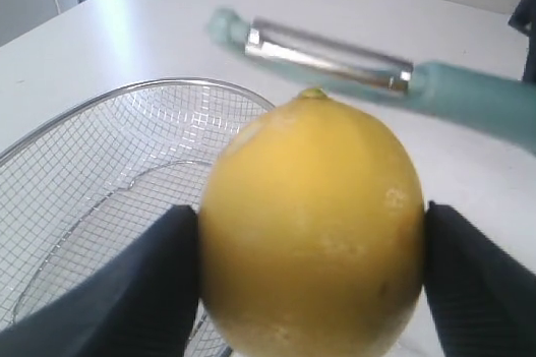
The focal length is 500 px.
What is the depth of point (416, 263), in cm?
10.7
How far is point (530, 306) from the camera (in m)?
0.076
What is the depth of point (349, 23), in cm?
65.5
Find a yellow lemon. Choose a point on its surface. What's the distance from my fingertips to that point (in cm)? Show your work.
Where the fingertips would meet: pixel (311, 240), depth ≈ 12.0 cm
Yellow lemon: pixel (311, 232), depth ≈ 9.7 cm
Forward = object depth - fingertip depth = 9.7 - 12.0 = -2.3 cm
Right of the fingertips ≈ 0.0 cm
Down from the fingertips ≈ -0.8 cm
Total distance = √(forward² + right² + down²) = √((-2.3)² + 0.0² + (-0.8)²) = 2.4 cm
